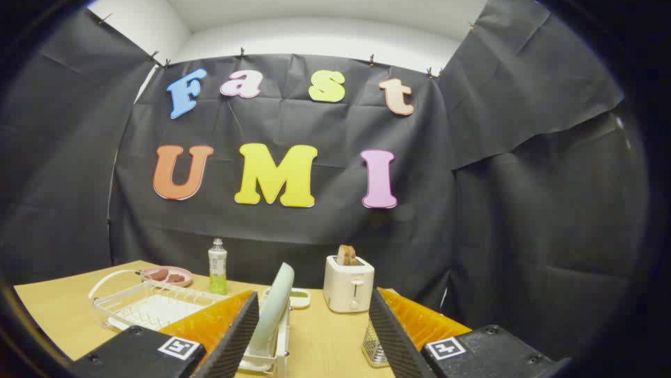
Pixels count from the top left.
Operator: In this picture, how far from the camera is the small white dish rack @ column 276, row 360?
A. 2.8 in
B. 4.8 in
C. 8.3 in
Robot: C
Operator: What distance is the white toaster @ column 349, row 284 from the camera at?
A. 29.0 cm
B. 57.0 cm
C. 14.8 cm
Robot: B
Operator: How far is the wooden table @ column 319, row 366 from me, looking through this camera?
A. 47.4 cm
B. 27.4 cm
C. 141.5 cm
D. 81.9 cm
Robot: B
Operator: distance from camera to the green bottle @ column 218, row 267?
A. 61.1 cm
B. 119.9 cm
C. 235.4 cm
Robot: A
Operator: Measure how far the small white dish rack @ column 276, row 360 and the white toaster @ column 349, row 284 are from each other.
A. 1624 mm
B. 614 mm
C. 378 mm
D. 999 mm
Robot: C
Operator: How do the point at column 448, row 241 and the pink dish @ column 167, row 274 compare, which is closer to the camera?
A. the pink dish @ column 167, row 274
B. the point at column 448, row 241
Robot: A
